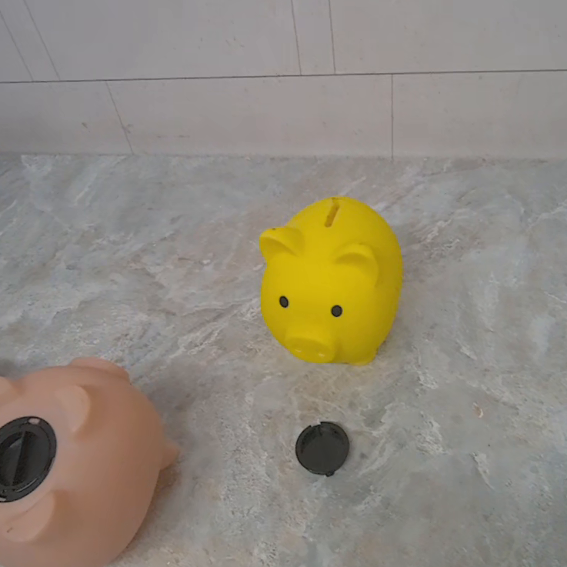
Prompt: Suppose the planner flips the frame vertically. Which side, left or right, holds the peach-pink piggy bank seen at (x=49, y=488)?
Response: left

Prompt: Hooking the peach-pink piggy bank seen at (x=49, y=488) and towing it leftward across the picture would take it which way, toward the centre or away from the centre?
Response: away from the centre

